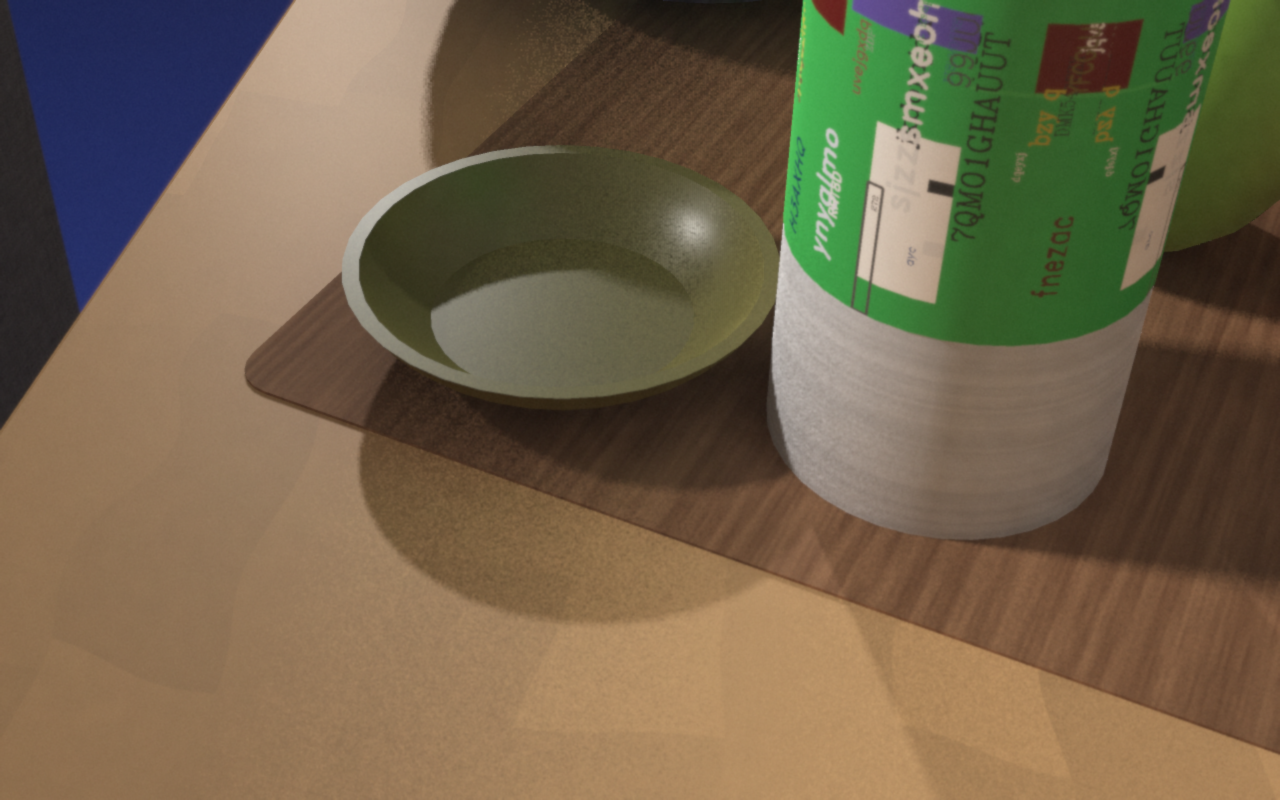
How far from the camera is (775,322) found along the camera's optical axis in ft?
0.942

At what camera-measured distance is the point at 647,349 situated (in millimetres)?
307

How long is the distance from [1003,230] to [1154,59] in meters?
0.030

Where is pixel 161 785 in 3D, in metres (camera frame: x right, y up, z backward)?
(-0.067, -0.054, -0.236)

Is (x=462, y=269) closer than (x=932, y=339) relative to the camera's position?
No

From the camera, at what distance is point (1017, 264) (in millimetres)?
242

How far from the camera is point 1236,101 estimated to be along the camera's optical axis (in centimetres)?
29.8

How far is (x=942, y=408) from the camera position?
260mm

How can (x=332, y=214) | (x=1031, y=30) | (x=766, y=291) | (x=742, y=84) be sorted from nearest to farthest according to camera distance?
(x=1031, y=30) → (x=766, y=291) → (x=332, y=214) → (x=742, y=84)

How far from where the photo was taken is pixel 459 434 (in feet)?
0.965

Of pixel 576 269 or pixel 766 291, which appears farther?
pixel 576 269

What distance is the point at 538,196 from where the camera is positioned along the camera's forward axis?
33.5 cm

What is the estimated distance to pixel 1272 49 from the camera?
29.9 cm

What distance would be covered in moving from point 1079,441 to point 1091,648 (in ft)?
0.110

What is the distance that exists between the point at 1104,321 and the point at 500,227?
0.414 feet

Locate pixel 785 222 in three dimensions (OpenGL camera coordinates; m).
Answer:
(0.023, 0.028, -0.271)

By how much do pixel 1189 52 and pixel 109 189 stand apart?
1985 millimetres
